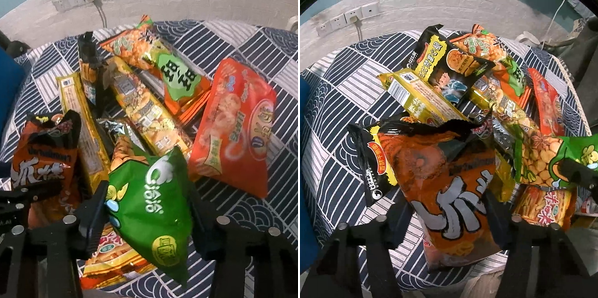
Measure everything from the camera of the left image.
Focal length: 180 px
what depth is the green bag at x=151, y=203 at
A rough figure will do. ~3 in
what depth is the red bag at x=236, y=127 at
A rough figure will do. ~7 in
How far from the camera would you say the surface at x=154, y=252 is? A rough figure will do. ~3 in
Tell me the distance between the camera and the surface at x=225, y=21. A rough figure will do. ~9 in
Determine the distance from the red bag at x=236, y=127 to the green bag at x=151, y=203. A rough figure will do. ~5 in
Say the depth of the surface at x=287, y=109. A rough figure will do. ~8 in
